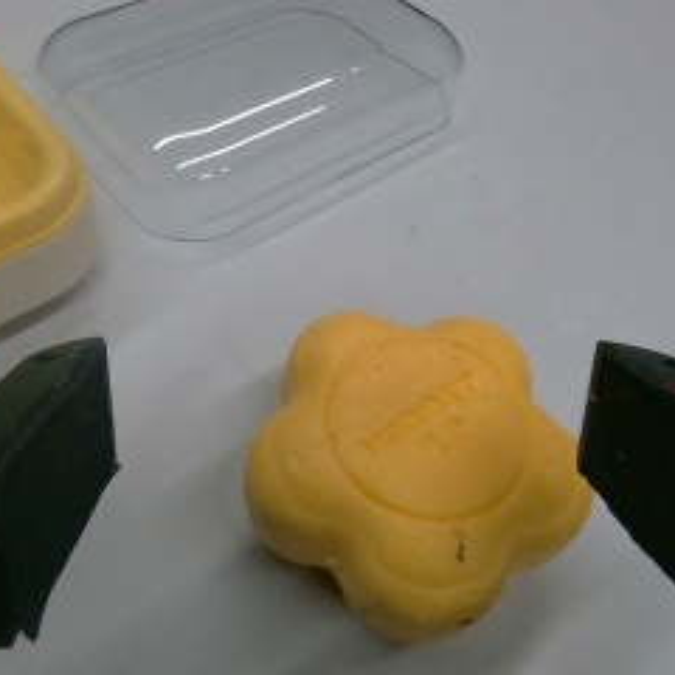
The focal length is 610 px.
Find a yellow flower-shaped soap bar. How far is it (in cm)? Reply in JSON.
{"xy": [417, 490], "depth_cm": 10.3}
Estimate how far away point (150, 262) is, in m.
0.174
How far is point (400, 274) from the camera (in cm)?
17.7
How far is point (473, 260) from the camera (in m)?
0.182
